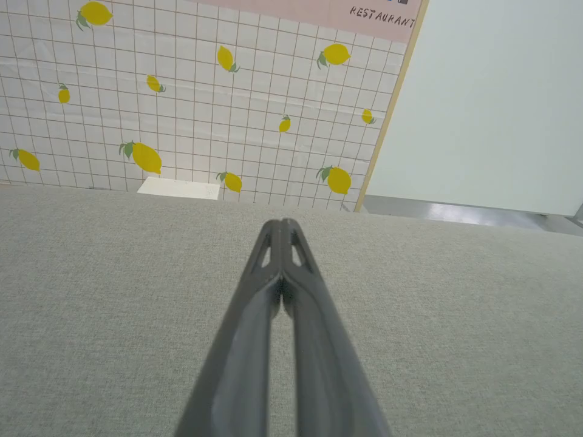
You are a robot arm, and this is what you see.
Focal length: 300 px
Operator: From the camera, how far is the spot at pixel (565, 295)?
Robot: 36.6 centimetres
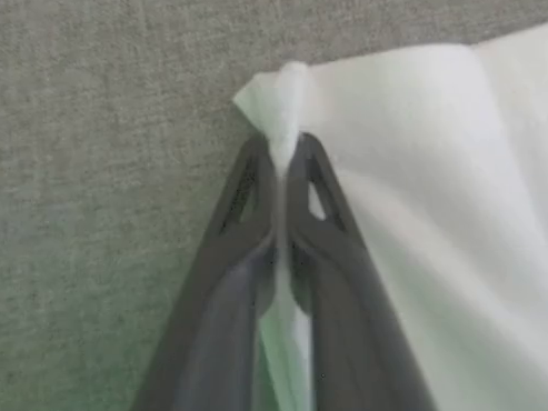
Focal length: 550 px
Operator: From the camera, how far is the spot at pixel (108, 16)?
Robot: 9.7 centimetres
